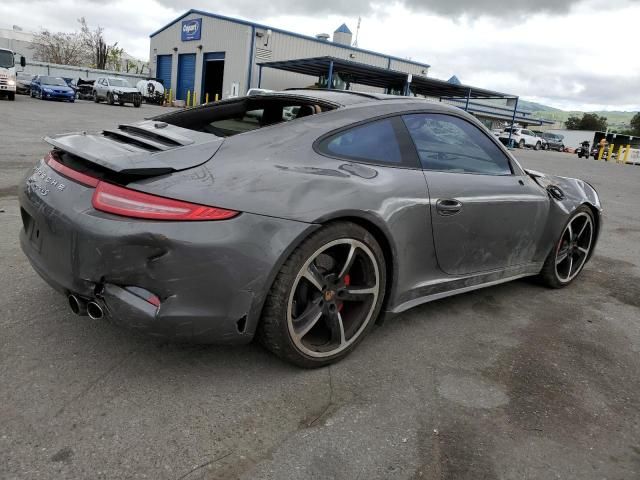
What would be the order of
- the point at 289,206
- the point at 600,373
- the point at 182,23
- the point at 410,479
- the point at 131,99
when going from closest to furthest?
the point at 410,479 → the point at 289,206 → the point at 600,373 → the point at 131,99 → the point at 182,23

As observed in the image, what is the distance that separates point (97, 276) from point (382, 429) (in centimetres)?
134

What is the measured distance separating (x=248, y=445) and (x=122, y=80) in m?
32.7

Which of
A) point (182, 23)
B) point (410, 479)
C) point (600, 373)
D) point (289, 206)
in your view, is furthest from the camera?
point (182, 23)

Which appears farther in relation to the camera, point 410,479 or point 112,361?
point 112,361

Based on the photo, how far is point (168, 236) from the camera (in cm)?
204

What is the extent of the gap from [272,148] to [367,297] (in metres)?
0.91

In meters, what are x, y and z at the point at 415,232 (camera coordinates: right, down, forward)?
(0.51, -0.04, 2.77)

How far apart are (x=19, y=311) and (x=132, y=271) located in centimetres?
127

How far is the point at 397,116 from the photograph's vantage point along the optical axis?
294 centimetres

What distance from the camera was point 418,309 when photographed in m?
3.52

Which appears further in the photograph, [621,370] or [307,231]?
[621,370]

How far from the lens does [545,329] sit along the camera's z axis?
11.2ft

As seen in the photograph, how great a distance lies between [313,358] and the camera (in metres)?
2.53

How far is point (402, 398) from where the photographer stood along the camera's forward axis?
2.42m

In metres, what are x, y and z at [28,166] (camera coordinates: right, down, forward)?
(-4.20, -1.06, 7.45)

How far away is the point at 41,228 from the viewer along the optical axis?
2352mm

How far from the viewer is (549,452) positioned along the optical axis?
6.98 ft

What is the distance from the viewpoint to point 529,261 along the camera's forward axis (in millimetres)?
3762

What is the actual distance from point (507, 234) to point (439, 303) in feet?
2.23

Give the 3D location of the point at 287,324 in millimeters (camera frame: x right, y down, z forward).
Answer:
(-148, 385, 2354)

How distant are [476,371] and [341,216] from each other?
3.76ft
